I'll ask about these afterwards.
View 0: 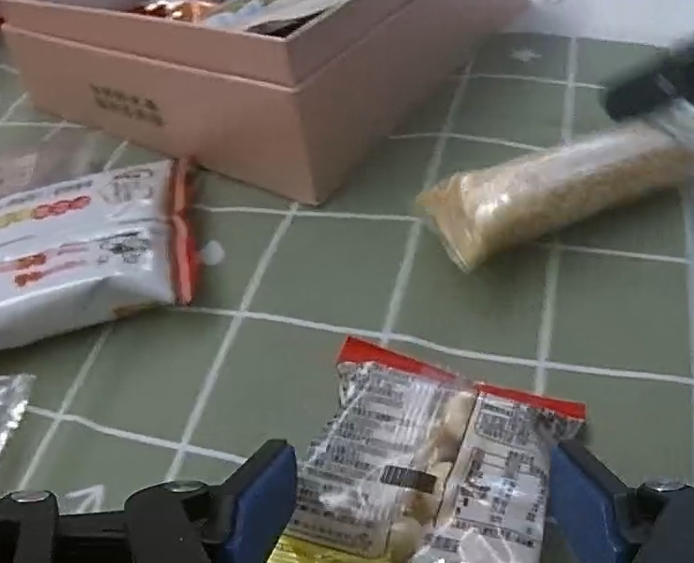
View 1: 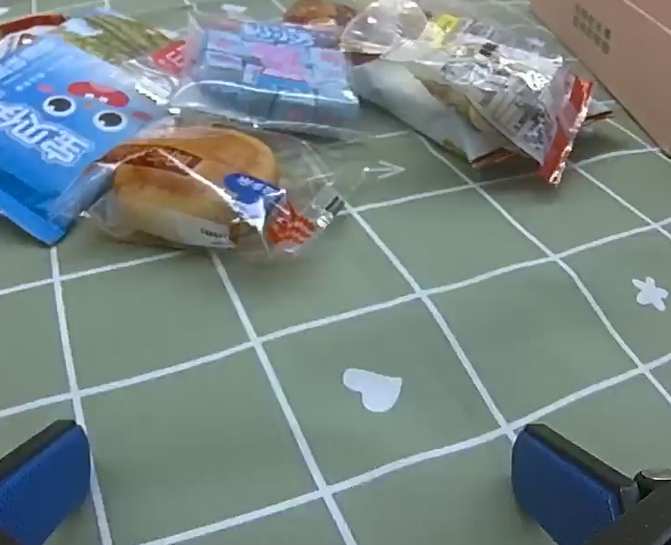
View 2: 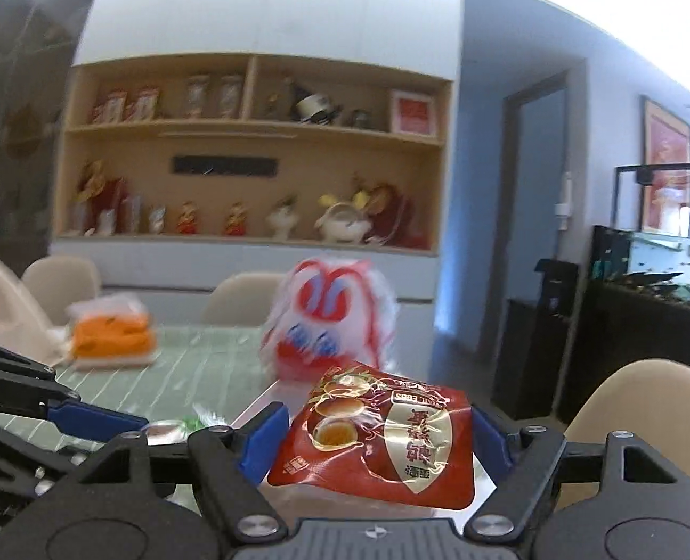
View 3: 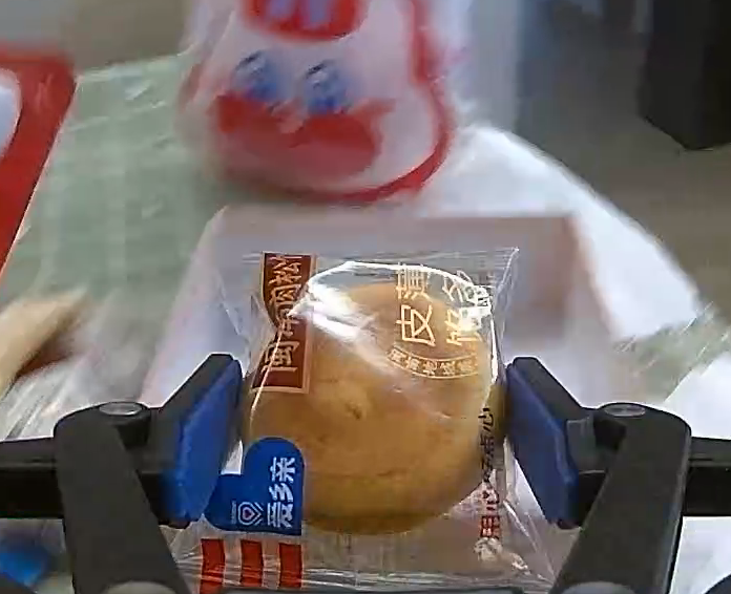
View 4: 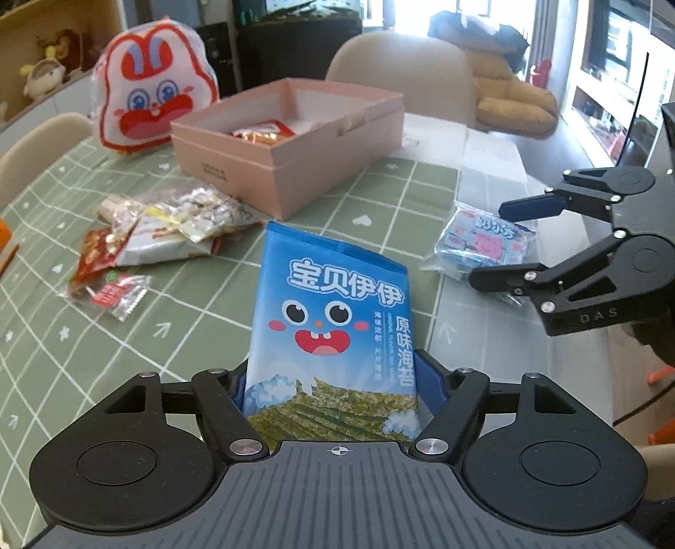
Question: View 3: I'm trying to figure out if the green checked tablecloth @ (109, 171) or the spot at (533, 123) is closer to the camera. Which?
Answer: the green checked tablecloth @ (109, 171)

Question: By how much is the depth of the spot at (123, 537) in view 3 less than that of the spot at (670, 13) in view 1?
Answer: 19.0 centimeters

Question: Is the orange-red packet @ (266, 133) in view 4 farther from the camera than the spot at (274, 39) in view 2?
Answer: no

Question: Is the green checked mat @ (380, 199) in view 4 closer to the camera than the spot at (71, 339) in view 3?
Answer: yes

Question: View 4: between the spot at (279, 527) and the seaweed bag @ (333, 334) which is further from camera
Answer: the seaweed bag @ (333, 334)

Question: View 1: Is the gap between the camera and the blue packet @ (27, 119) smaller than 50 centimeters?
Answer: yes

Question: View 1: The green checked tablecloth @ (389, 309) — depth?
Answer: 19.0 centimeters

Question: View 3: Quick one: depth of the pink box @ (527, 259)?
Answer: 42.5 centimeters

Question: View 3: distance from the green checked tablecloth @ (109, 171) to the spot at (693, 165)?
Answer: 198.3 centimeters

